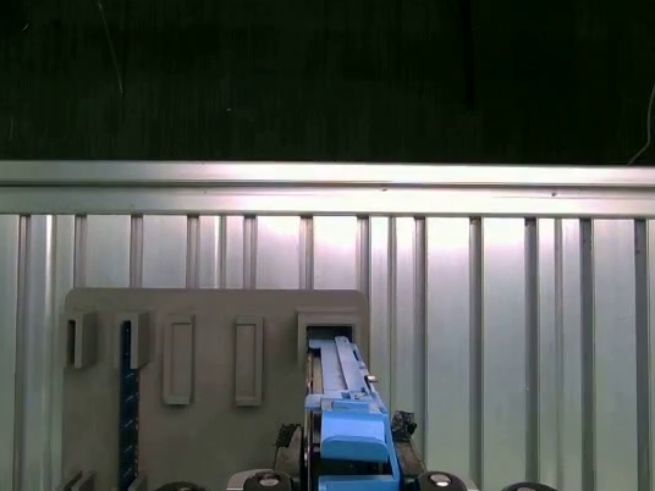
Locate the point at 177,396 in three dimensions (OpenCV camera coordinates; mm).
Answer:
(-99, 99, 315)

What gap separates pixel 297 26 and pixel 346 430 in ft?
3.813

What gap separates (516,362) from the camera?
342mm

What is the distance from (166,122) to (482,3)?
2.663ft

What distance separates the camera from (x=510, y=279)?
0.344 metres

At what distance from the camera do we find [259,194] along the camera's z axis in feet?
1.111

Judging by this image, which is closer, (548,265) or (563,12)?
(548,265)

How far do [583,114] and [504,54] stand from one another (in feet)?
0.788

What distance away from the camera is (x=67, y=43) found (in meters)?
1.114

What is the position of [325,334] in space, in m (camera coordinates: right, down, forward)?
(-0.001, 0.056, 0.307)

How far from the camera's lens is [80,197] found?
33.3 centimetres

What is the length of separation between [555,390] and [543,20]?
112.1cm

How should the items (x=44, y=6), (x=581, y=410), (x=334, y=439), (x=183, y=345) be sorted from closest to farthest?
(x=334, y=439) < (x=183, y=345) < (x=581, y=410) < (x=44, y=6)

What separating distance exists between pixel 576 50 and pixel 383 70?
478 millimetres

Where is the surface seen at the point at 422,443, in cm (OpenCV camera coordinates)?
(6.6, 13.8, 33.8)

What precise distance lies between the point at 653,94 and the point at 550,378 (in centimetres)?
115.4

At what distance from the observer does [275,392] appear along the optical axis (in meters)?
0.325

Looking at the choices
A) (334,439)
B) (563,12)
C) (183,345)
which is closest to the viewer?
(334,439)

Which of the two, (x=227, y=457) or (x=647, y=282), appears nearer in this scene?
(x=227, y=457)

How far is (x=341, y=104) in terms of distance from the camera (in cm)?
113.9

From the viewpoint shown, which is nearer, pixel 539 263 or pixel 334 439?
pixel 334 439

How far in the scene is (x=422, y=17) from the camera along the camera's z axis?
1.157 metres

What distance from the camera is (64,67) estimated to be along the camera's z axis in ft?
3.653
